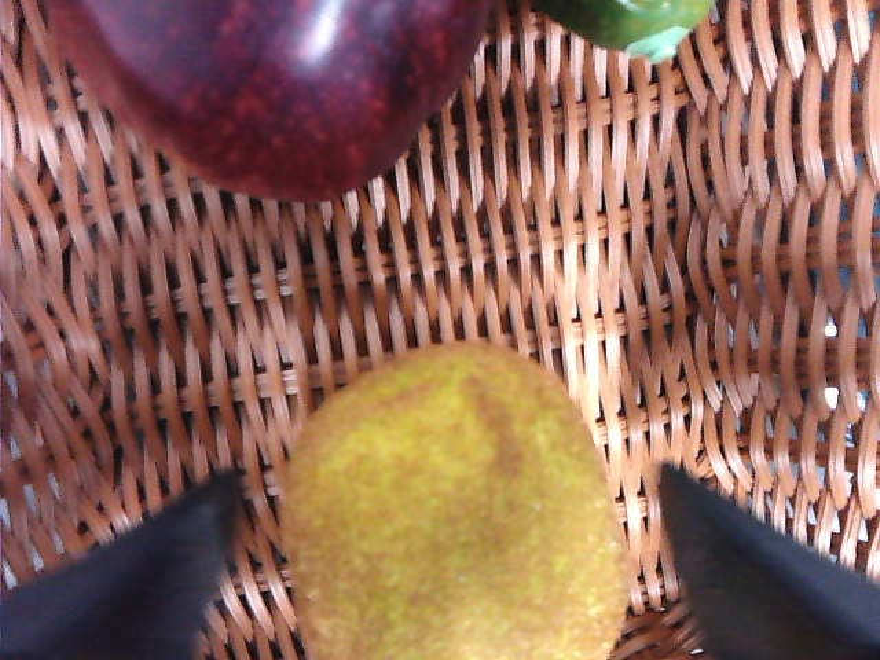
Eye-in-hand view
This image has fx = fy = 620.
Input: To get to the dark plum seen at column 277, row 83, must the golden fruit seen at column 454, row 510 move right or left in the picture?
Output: Left.
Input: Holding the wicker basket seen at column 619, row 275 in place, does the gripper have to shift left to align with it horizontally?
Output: Nope.
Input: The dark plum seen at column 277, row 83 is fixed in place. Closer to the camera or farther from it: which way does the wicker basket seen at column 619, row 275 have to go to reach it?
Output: Closer.
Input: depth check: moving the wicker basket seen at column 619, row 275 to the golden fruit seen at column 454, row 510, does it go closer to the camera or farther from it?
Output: Closer.
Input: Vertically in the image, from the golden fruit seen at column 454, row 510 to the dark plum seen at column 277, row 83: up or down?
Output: Up.
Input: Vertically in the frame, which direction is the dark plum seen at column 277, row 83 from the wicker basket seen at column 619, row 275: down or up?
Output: Up.
